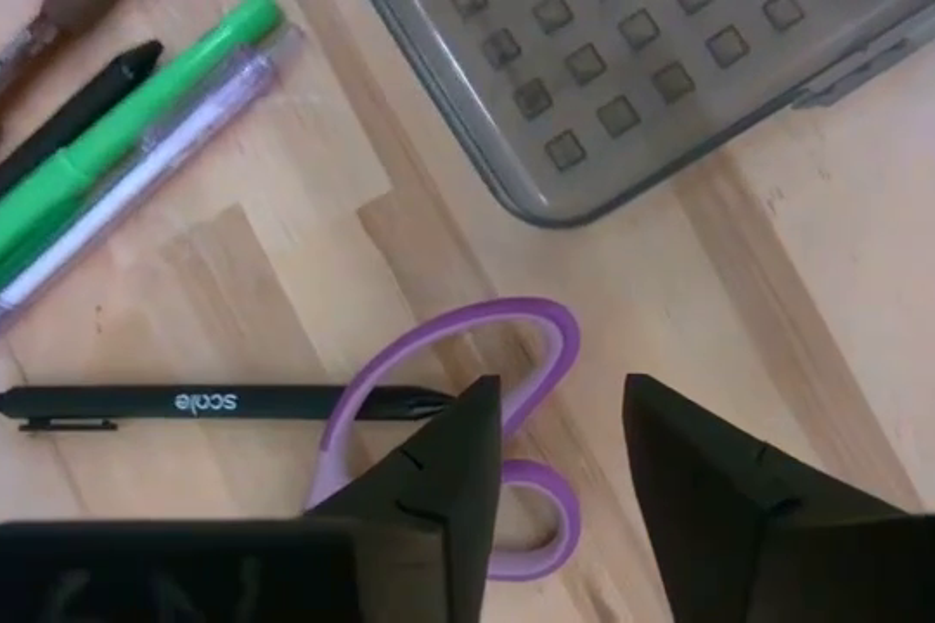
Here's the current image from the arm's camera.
[request] You're looking through the wrist camera. How would you move to aim straight at the green pen at (42, 205)?
1. 15 cm left / 3 cm up
2. 15 cm right / 3 cm down
3. 15 cm left / 3 cm down
4. 15 cm right / 3 cm up
[reply] 1. 15 cm left / 3 cm up
[request] Check which is nearer my gripper tips — the purple-handled scissors or the dark pen at (52, 407).
1. the purple-handled scissors
2. the dark pen
[reply] 1. the purple-handled scissors
[request] How far must I push the gripper forward so the fingertips line up with the green pen at (42, 205)?
1. 4 cm
2. 7 cm
3. 21 cm
4. 12 cm
[reply] 2. 7 cm
